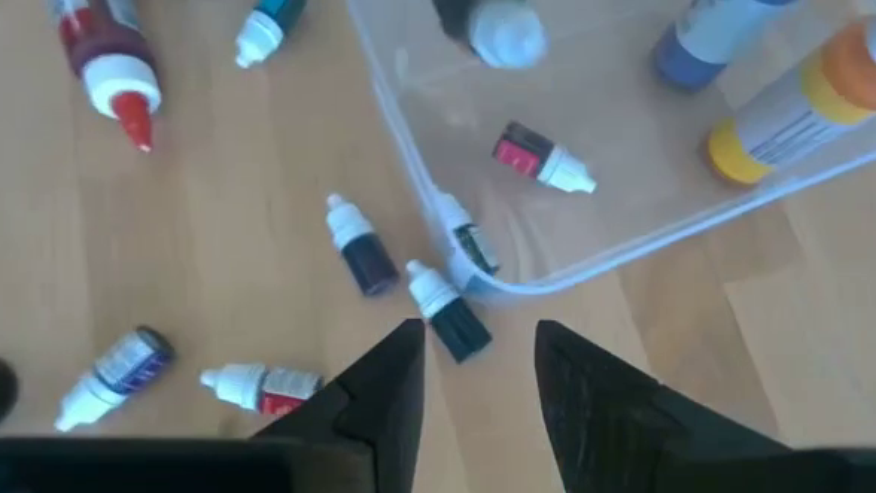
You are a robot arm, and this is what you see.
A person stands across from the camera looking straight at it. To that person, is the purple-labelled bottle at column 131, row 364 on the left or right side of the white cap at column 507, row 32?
Right.

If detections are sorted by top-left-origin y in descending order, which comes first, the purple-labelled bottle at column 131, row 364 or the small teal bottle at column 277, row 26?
The purple-labelled bottle.

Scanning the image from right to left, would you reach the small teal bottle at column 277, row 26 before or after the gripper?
After.

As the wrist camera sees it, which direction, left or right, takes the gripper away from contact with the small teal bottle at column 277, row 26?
Right.

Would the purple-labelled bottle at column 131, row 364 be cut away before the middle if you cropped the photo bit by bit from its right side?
No.

